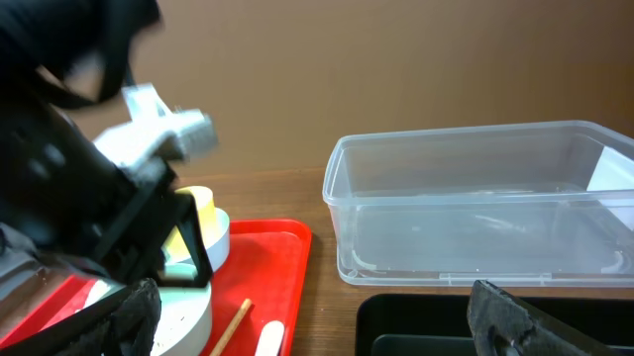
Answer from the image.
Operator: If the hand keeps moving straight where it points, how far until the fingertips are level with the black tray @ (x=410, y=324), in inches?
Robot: 4.9 inches or so.
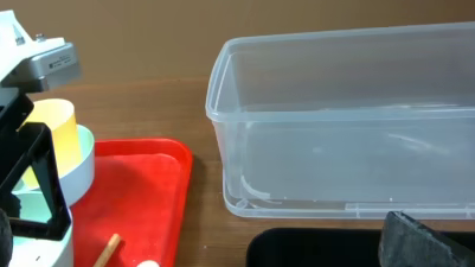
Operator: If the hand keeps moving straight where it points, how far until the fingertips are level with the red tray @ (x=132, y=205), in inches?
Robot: 8.7 inches or so.
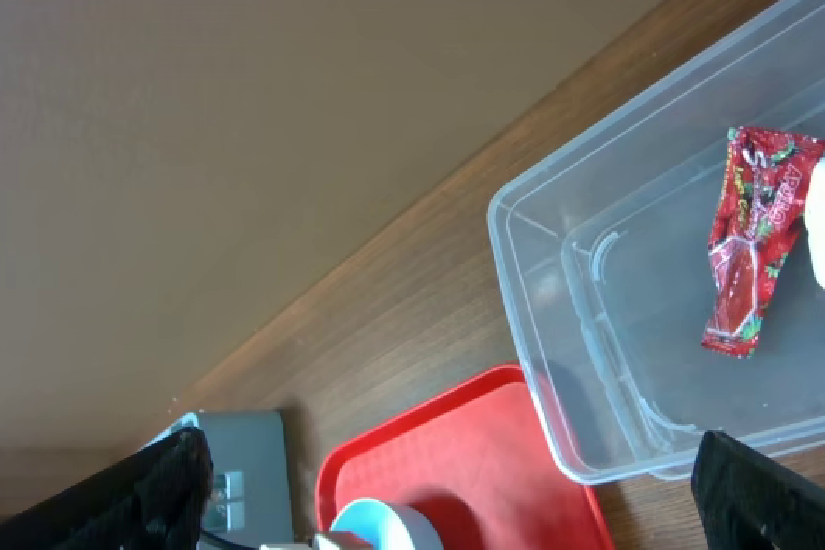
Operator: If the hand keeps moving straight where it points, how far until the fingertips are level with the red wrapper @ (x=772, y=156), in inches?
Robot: 8.9 inches or so.
